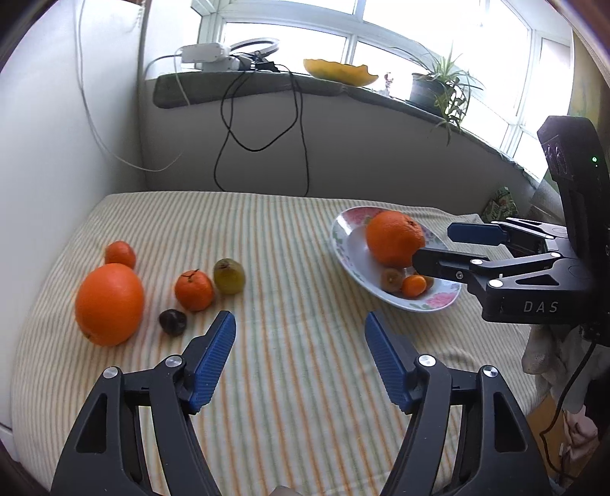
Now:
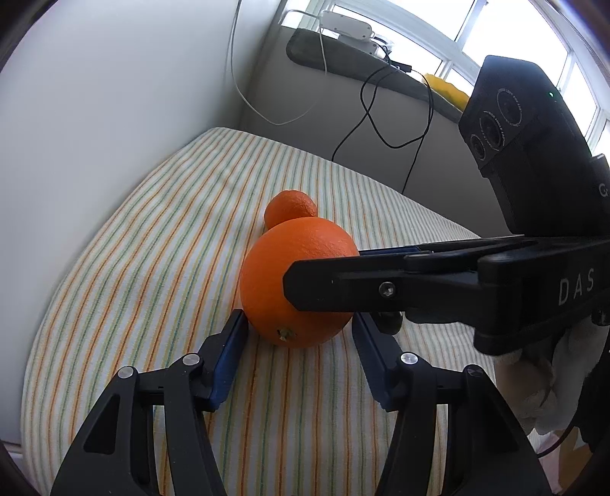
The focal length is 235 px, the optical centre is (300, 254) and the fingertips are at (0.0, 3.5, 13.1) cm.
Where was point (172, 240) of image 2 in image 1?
[66, 295]
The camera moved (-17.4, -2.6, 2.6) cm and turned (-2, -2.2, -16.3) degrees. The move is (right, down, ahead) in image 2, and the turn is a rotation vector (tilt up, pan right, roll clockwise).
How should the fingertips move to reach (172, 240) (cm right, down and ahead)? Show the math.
In image 1: (66, 295)
Lens distortion: too large to triangulate
Estimated depth ≈ 14.6 cm
Right of the camera ≈ -8.9 cm
Down from the camera ≈ -1.0 cm
Offset = (right, down, depth) - fingertips = (-8.9, -1.0, 14.6) - (0.0, 3.5, 13.1) = (-8.9, -4.5, 1.5) cm
Would closing now pinch that exact spot? no
